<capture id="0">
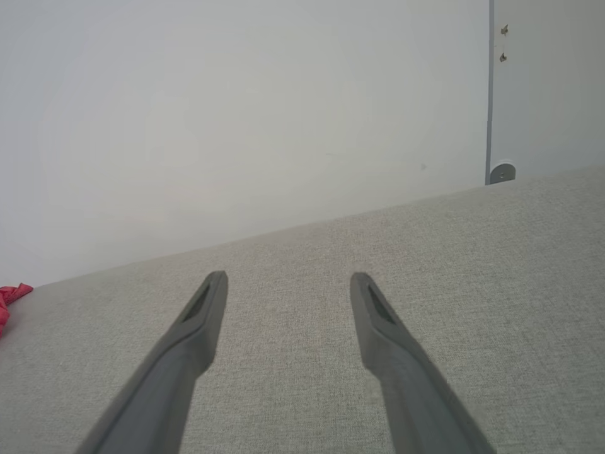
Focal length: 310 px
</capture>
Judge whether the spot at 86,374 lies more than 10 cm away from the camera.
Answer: Yes.
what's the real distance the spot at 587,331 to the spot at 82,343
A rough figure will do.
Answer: About 42 cm apart.
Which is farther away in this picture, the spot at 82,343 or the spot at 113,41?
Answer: The spot at 113,41 is further away.
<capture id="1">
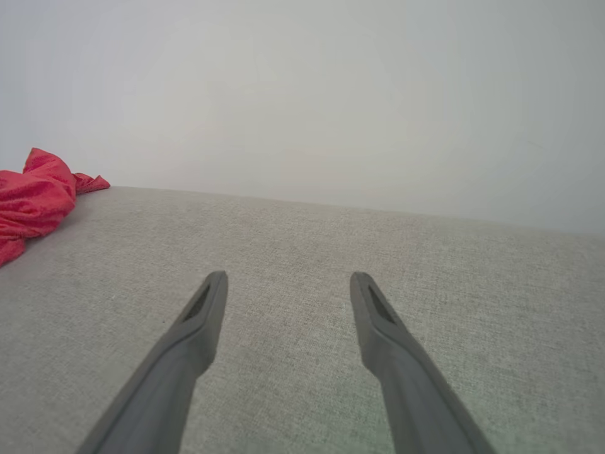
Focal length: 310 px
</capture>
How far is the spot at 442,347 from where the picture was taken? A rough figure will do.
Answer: 16 cm.
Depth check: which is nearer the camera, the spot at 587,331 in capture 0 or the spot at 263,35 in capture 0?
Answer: The spot at 587,331 in capture 0 is closest.
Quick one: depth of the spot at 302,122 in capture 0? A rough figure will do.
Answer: Its depth is about 49 cm.
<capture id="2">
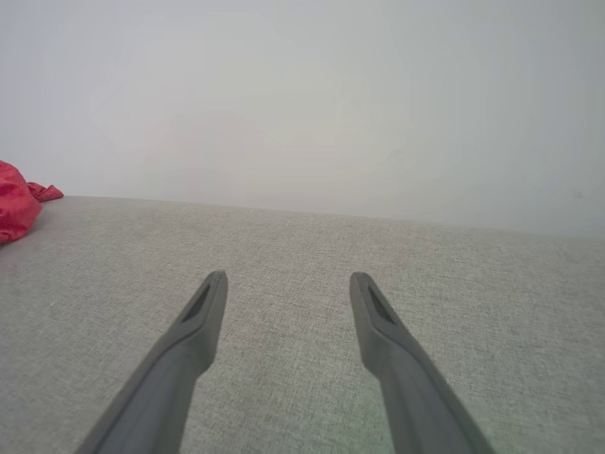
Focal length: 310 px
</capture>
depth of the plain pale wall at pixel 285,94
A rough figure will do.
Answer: Roughly 43 cm.
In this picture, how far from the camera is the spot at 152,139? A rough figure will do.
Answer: I'd say 54 cm.
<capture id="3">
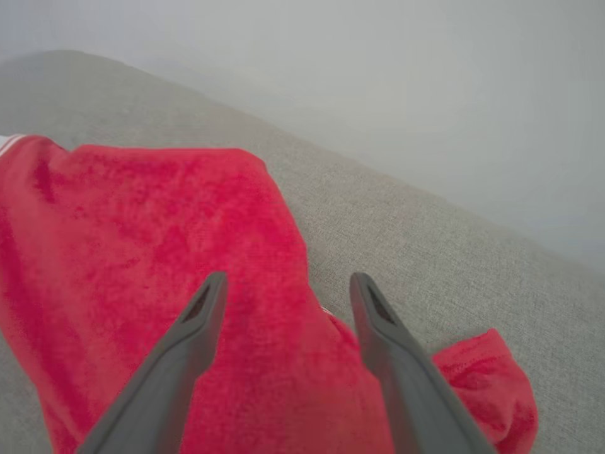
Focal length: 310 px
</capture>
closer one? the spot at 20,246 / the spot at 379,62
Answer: The spot at 20,246 is in front.
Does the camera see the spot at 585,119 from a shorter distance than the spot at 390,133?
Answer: Yes.
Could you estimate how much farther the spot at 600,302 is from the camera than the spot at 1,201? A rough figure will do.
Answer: by 4 cm
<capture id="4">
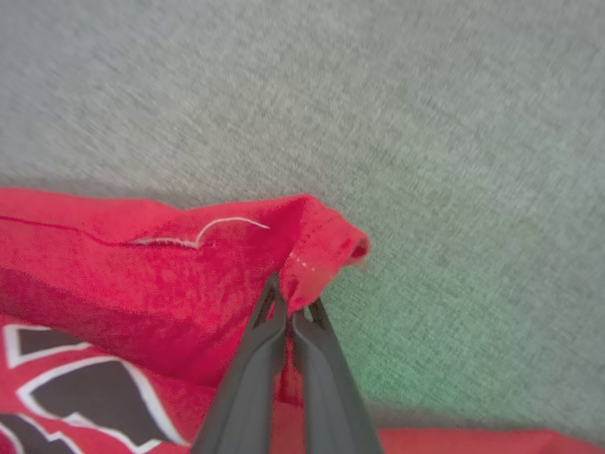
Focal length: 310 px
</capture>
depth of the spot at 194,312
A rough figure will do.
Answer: The depth is 9 cm.
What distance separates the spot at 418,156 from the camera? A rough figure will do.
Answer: Depth: 11 cm.
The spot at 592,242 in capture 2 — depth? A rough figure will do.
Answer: Roughly 24 cm.
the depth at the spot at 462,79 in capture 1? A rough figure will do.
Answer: 36 cm from the camera.
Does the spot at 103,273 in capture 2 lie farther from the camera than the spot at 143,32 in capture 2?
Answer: No.
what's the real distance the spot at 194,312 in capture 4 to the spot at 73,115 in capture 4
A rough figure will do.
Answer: It's about 8 cm.
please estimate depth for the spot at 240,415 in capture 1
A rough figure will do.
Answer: About 14 cm from the camera.
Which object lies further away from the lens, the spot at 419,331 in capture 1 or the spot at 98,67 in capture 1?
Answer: Probably the spot at 98,67 in capture 1.
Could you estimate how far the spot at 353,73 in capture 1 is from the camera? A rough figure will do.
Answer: 40 cm.
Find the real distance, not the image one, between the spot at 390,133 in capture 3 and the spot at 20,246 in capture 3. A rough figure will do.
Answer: roughly 42 cm
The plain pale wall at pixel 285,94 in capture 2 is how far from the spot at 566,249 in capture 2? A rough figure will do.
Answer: About 36 cm.
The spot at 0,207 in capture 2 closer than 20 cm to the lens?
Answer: No.
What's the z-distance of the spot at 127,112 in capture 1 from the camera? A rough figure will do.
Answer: The camera is 58 cm from the spot at 127,112 in capture 1.
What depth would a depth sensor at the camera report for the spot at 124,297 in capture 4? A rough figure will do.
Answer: I'd say 9 cm.
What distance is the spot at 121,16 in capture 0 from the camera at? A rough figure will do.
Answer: Depth: 43 cm.
